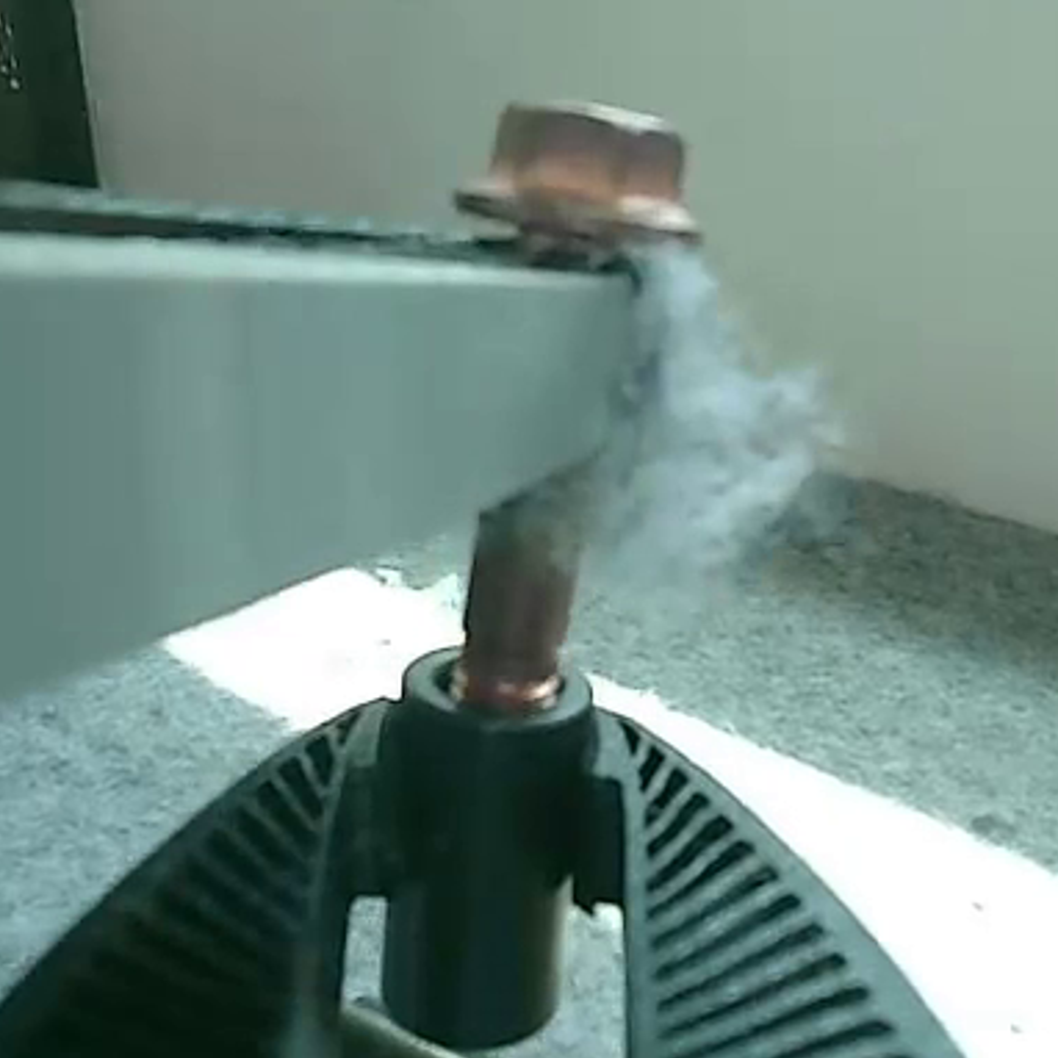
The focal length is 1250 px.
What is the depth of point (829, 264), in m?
0.487
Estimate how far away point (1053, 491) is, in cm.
46.6
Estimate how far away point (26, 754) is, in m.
0.340
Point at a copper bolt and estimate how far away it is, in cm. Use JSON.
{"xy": [588, 173], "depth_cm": 10.8}
